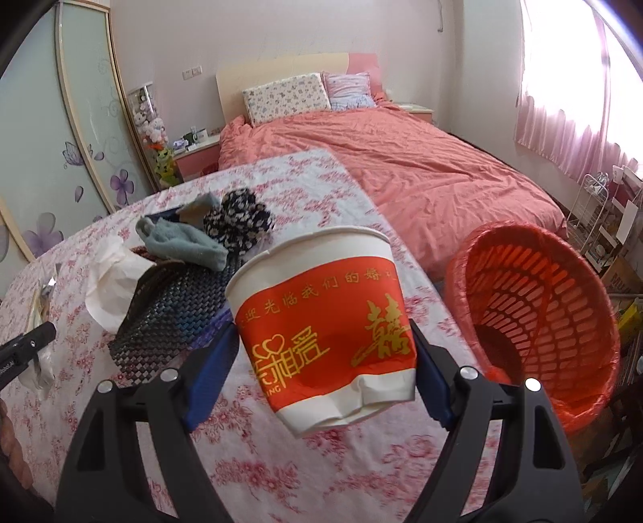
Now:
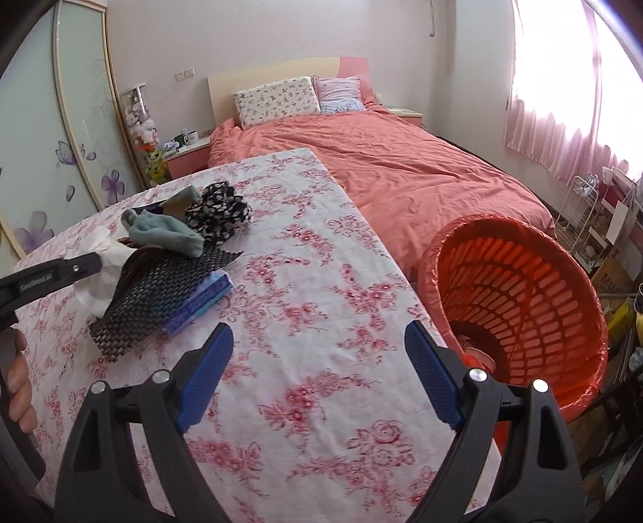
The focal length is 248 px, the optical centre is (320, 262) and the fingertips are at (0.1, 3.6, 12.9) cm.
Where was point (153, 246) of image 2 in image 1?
[174, 261]
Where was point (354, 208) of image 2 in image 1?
[379, 215]
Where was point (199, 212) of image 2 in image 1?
[219, 220]
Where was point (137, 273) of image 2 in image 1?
[157, 288]
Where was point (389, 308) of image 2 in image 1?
[421, 323]
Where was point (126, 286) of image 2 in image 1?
[146, 302]
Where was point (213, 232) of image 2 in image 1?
[235, 242]
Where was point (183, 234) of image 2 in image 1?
[205, 246]
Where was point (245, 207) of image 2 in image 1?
[269, 216]
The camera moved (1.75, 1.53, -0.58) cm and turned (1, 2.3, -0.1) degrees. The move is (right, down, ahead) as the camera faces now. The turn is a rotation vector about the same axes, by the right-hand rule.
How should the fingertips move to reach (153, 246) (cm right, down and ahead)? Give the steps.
In image 1: (174, 261)
Lens distortion: too large to triangulate
Depth by eye ≈ 20.5 cm
Right of the camera ≈ -16.6 cm
Down from the camera ≈ -1.6 cm
From the fingertips = (right, down, depth) - fingertips = (-16.6, -1.6, 20.5) - (0.1, 3.6, 12.9) = (-16.7, -5.2, 7.6) cm
Would the fingertips close on that exact spot? no
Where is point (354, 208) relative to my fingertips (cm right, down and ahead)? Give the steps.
In image 1: (379, 215)
Lens distortion: too large to triangulate
Depth by eye ≈ 29.3 cm
Right of the camera ≈ 4.1 cm
Down from the camera ≈ -6.6 cm
From the fingertips = (right, down, depth) - fingertips = (4.1, -6.6, 29.3) - (0.1, 3.6, 12.9) = (4.0, -10.2, 16.4) cm
Would the fingertips close on that exact spot? no
